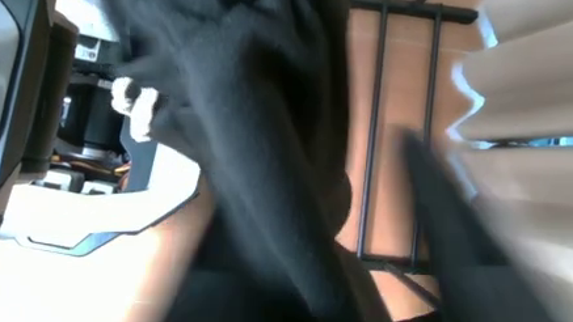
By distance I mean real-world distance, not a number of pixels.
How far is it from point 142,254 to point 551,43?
1148mm

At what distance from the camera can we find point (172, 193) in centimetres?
93.5

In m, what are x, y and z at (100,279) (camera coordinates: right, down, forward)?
(-0.512, 0.327, 1.171)

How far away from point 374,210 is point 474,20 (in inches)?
25.68

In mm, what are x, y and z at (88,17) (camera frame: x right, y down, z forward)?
(-414, -300, 885)

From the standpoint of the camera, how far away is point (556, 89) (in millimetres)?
939

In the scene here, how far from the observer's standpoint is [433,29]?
1.246 metres

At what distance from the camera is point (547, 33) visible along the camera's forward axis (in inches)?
35.61

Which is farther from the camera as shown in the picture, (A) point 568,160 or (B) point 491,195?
(B) point 491,195

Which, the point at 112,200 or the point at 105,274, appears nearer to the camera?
the point at 112,200

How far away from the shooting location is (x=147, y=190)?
92.8 cm

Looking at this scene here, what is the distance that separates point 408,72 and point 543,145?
17.83 inches

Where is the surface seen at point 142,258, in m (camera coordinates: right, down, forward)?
(-0.400, 0.271, 1.180)

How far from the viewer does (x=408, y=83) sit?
1.244 m

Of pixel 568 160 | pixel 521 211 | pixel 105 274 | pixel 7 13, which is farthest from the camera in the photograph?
pixel 105 274

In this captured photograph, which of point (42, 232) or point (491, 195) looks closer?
point (42, 232)

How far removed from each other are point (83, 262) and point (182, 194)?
1.471ft

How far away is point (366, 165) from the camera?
48.47 inches

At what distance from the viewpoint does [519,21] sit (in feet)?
3.640

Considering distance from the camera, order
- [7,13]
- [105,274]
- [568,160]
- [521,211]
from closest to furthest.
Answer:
[7,13]
[568,160]
[521,211]
[105,274]

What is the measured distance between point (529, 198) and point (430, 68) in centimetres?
47.3

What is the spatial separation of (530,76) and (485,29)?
314 millimetres

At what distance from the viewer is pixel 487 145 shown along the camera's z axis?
1144 millimetres
